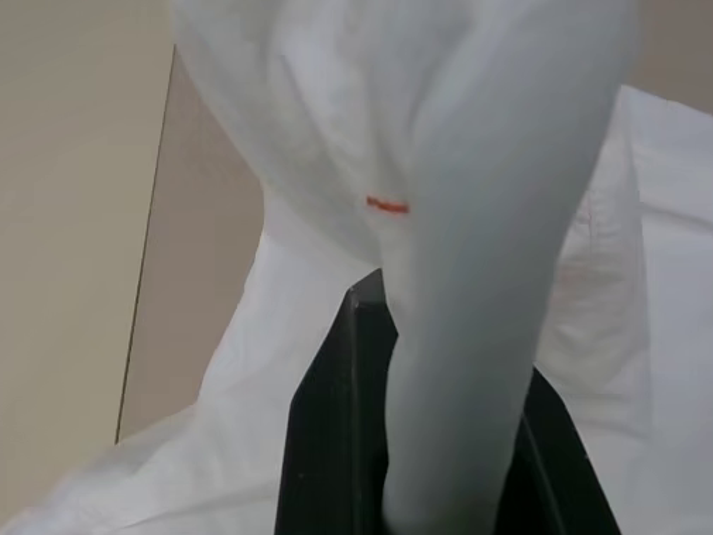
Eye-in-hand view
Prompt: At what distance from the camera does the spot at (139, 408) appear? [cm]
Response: 25 centimetres.

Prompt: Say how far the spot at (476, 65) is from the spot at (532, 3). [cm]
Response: 1 centimetre.

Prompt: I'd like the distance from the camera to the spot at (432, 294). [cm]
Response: 7 centimetres.

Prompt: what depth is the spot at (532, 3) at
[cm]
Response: 7 centimetres.

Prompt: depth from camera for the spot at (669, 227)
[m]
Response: 0.23 metres.

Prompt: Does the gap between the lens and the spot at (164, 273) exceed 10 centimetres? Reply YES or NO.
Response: YES.

